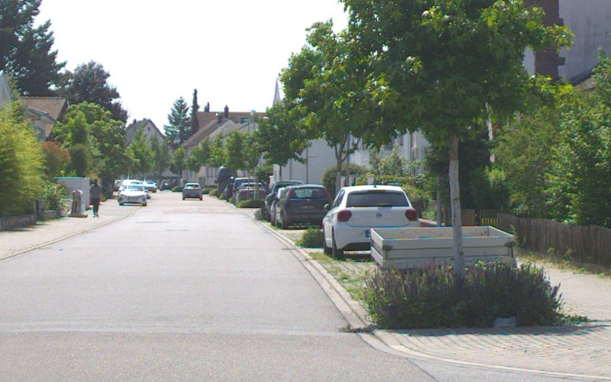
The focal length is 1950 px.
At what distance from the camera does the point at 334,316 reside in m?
24.2

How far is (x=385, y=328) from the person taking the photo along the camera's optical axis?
71.0 ft

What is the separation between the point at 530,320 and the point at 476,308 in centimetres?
59

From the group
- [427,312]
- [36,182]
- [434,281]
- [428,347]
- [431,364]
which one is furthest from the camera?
[36,182]

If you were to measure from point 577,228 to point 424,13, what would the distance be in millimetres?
13691

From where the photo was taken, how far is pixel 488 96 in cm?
2143

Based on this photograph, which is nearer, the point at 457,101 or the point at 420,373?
the point at 420,373

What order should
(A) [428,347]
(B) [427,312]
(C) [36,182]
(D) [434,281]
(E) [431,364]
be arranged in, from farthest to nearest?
(C) [36,182] > (D) [434,281] > (B) [427,312] > (A) [428,347] > (E) [431,364]

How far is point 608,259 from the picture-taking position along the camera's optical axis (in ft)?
104

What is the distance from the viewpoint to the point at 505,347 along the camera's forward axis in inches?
753

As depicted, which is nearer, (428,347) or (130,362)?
(130,362)

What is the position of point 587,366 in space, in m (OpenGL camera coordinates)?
(2.47, -1.53, -17.10)

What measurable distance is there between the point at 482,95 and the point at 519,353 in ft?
13.0

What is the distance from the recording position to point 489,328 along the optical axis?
2080 centimetres

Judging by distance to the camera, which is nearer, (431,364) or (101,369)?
(101,369)

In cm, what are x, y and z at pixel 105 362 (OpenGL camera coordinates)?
(-175, -149, -1714)

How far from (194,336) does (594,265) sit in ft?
45.5

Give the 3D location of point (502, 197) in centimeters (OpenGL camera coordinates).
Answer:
(493, -15, -4877)

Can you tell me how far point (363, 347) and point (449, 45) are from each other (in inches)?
148

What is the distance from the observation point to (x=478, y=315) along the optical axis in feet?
68.0

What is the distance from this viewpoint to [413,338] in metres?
20.7

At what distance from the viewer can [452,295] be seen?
20.9 metres

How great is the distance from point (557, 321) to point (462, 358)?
3.09 meters
